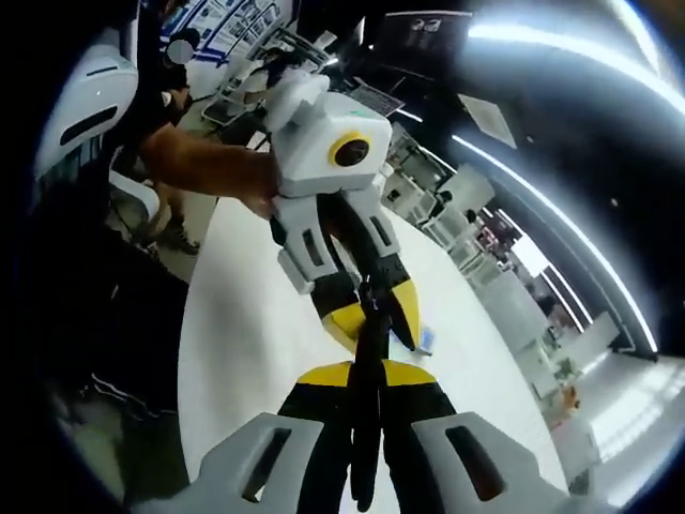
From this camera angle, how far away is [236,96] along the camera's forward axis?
4.404 feet

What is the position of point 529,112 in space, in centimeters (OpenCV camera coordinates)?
(205.6, -187.1, 181.3)

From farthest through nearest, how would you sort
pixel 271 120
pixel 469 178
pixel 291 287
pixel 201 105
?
pixel 469 178, pixel 201 105, pixel 291 287, pixel 271 120

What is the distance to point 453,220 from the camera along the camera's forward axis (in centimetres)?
307.4

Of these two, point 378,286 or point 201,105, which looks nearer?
point 378,286

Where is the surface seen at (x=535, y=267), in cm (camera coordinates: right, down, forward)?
(262.5, 6.3, 278.7)

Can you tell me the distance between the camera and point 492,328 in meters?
0.895

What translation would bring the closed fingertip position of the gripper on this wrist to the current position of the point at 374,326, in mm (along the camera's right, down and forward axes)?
(-5, -16, 12)

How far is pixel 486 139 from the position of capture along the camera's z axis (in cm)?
338.8

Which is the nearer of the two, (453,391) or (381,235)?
(381,235)

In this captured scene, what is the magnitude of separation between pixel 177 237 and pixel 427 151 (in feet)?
17.059

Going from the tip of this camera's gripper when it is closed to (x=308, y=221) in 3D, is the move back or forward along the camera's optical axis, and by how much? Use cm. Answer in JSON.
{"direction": "forward", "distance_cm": 2.0}

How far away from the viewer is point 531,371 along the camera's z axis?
205.5 cm

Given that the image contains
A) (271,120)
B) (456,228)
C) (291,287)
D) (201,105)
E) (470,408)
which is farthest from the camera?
(456,228)

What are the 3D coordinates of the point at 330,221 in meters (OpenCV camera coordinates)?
(-0.028, -0.035, 0.188)

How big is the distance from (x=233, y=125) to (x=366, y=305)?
2.042 m

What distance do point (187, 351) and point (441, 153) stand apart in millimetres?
5538

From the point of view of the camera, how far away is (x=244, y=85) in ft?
4.259

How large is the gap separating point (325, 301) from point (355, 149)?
0.096 m

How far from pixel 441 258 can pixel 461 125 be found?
4.098 meters

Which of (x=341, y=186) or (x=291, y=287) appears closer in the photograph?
(x=341, y=186)

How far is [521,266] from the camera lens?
115.39 inches

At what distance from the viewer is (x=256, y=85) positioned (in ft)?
4.368

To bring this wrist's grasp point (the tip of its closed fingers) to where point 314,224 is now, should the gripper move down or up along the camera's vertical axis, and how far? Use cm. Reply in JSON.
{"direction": "up", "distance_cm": 8.1}

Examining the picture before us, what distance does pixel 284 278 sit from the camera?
0.288m

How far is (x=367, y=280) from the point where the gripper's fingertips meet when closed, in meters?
0.060

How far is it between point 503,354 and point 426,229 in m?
2.664
